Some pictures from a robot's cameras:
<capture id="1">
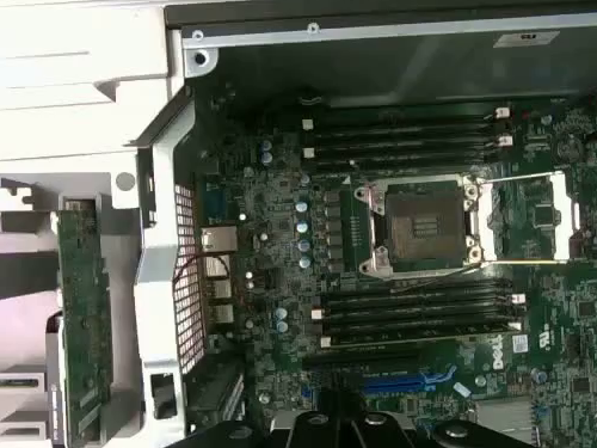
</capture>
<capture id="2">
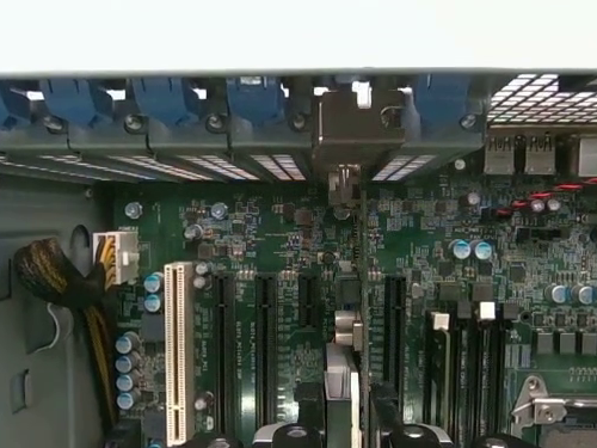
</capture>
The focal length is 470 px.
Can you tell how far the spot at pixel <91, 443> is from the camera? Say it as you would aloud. Twenty-two centimetres.
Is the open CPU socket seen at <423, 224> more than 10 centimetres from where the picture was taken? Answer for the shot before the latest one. Yes.
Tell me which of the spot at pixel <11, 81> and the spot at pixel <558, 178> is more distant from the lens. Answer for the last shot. The spot at pixel <558, 178>.
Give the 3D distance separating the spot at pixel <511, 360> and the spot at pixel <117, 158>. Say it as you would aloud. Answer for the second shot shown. Nineteen centimetres.
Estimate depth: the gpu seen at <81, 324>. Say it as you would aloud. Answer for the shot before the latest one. Thirty-one centimetres.
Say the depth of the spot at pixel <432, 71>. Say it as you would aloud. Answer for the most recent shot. Seven centimetres.
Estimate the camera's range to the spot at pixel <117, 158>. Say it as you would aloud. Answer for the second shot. Fourteen centimetres.
